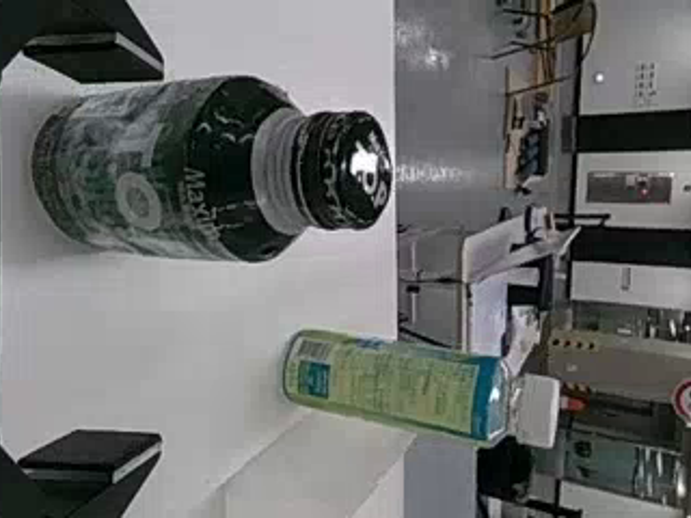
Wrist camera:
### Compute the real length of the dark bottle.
5.3 in.

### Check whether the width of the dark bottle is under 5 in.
Yes.

